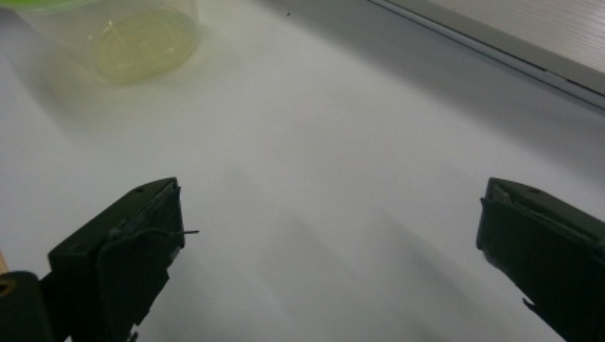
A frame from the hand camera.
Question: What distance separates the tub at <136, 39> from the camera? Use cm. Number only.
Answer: 20.4

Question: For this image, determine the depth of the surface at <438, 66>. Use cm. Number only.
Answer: 17.2

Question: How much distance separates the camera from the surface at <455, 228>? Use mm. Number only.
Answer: 126

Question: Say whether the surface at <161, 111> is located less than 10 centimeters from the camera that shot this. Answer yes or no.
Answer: no

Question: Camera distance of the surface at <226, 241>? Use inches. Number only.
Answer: 5.1

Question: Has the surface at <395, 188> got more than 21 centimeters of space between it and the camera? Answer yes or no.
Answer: no

